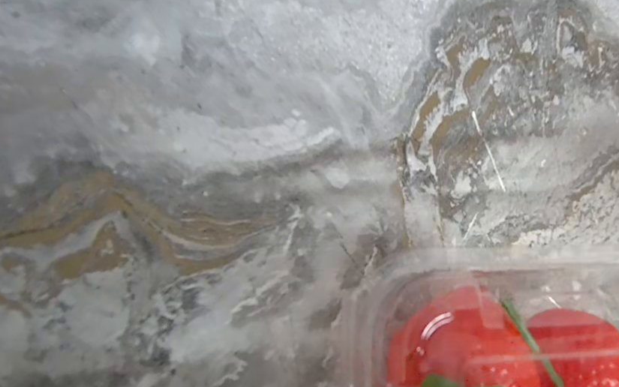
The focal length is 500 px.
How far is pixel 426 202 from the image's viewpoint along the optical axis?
0.144 m

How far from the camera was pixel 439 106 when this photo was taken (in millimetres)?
149

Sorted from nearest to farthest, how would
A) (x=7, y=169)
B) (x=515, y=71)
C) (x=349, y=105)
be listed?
(x=7, y=169) → (x=349, y=105) → (x=515, y=71)

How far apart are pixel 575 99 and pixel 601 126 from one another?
16 millimetres

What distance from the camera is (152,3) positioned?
12.8cm

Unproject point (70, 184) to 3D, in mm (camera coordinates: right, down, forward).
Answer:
(-45, -1, 118)

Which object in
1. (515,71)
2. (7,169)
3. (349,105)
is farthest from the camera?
(515,71)

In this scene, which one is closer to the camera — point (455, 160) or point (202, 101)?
point (202, 101)

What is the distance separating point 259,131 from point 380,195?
0.113 ft

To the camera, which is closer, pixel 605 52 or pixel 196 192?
pixel 196 192

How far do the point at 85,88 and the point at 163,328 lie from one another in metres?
0.048

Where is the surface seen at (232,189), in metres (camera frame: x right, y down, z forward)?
(-0.016, 0.000, 0.127)

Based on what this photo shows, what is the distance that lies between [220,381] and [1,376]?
38 mm

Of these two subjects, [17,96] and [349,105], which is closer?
[17,96]

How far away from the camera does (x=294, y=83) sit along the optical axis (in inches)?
5.34

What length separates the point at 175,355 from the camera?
0.119m

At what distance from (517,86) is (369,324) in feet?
0.292

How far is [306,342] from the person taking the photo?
0.419 ft

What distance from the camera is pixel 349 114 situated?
13.9 centimetres

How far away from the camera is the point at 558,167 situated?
0.163 m

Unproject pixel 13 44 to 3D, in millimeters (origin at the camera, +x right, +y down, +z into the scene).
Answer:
(-53, -26, 119)

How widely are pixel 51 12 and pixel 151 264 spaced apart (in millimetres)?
50

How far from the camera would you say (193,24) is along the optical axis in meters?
0.129
